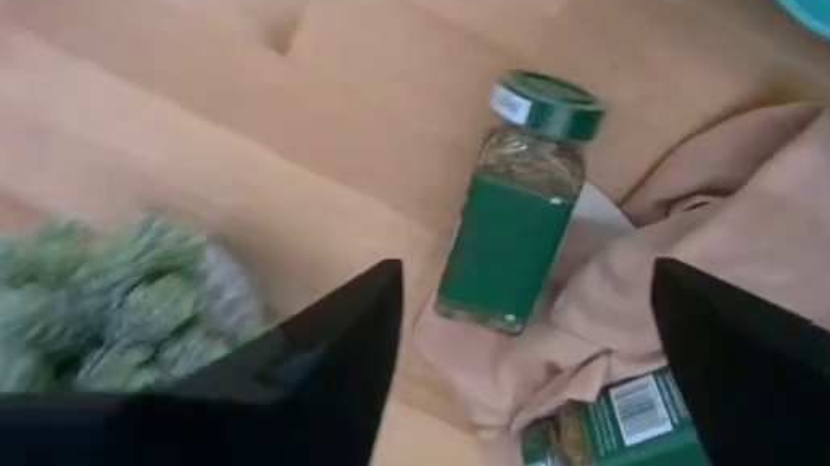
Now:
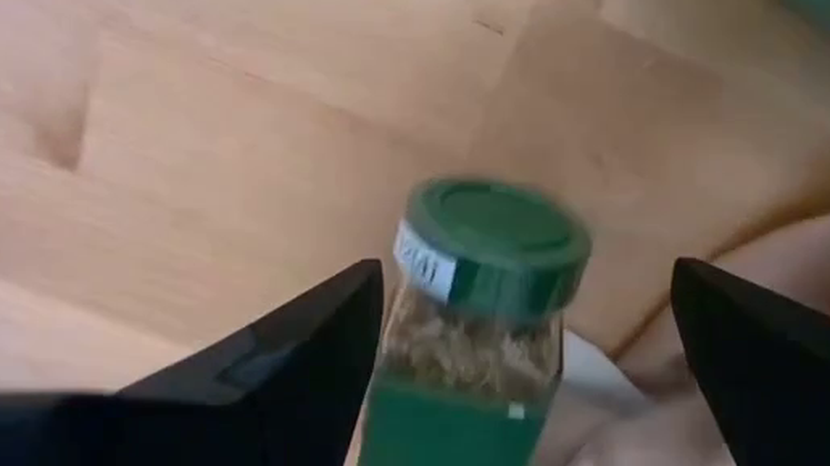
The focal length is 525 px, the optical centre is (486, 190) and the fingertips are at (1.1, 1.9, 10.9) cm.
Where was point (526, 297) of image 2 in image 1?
[568, 125]
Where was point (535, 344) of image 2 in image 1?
[571, 164]
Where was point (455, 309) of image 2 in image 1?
[528, 130]
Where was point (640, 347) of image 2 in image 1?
[635, 198]
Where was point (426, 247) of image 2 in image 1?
[514, 95]
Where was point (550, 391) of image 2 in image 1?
[577, 191]
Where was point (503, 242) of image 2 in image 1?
[557, 96]
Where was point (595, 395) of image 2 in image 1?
[603, 228]
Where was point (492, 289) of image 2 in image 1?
[550, 118]
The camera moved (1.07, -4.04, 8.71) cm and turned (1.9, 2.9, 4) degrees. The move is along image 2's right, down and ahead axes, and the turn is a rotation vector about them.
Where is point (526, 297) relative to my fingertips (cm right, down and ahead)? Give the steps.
Match in image 1: (568, 125)
Lens distortion: small
Corrected for the turn = (568, 125) rotated by (-1.9, -2.9, -4) degrees = (537, 138)
Parallax in y = 138 - 297 = -159 px
Pixels from centre = 138 - 190 = -52 px
Depth = (focal length · move down - pixels from centre · move ahead) / parallax = (525 · (-4.04) - (-52) · 8.71) / (-159) = (-2121 - (-452.92)) / (-159) = -1668.08 / (-159) = 10.5 cm
Right of the camera = (x - centre x) · depth / focal length = (526 - 486) · 10.5 / 525 = 0.8 cm
Down from the camera = (y - centre y) · depth / focal length = (297 - 190) · 10.5 / 525 = 2.1 cm
From the fingertips = (right, down, depth) - fingertips = (0.8, 2.1, 10.5) - (1.1, 1.9, 10.9) = (-0.3, 0.2, -0.4) cm
Is that point where the fingertips would close? yes
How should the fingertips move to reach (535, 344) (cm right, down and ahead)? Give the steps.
Match in image 1: (571, 164)
Lens distortion: small
Corrected for the turn = (571, 164) rotated by (-1.9, -2.9, -4) degrees = (542, 177)
Parallax in y = 177 - 344 = -167 px
Pixels from centre = 177 - 190 = -13 px
Depth = (focal length · move down - pixels from centre · move ahead) / parallax = (525 · (-4.04) - (-13) · 8.71) / (-167) = (-2121 - (-113.23)) / (-167) = -2007.77 / (-167) = 12.0 cm
Right of the camera = (x - centre x) · depth / focal length = (535 - 486) · 12.0 / 525 = 1.1 cm
Down from the camera = (y - centre y) · depth / focal length = (344 - 190) · 12.0 / 525 = 3.5 cm
From the fingertips = (right, down, depth) - fingertips = (1.1, 3.5, 12.0) - (1.1, 1.9, 10.9) = (0.0, 1.6, 1.1) cm
Is that point where the fingertips would close? no
